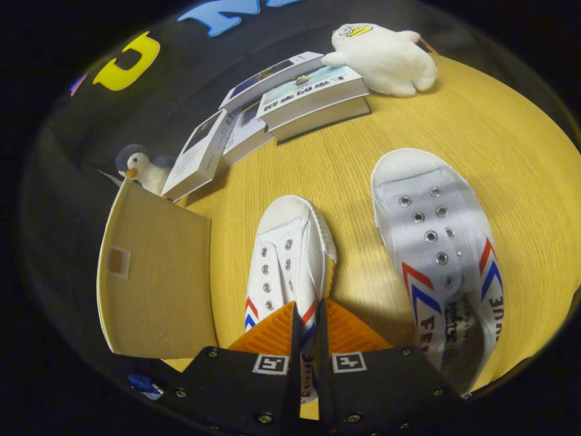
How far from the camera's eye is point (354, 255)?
0.18 meters

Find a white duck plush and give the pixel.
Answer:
(385, 57)

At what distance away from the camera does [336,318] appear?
104 millimetres

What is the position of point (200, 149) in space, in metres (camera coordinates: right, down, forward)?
(-0.188, -0.161, 0.356)

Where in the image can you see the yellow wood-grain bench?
[521,181]

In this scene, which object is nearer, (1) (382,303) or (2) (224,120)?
(1) (382,303)

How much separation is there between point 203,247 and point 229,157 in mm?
204

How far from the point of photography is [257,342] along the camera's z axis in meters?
0.08

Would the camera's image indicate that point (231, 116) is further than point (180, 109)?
No

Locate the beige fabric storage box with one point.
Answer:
(155, 279)

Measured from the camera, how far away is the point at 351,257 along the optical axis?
0.19m

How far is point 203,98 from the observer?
0.54 metres

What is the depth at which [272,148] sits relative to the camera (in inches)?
12.90

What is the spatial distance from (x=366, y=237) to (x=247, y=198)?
0.20 m

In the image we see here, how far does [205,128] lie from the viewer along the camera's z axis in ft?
1.41

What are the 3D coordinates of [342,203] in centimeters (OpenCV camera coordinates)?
(5.8, -1.9, 21.6)

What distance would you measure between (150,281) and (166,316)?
53mm

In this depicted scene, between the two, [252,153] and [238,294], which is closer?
[238,294]

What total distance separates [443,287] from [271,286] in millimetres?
125

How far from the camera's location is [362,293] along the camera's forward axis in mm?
164
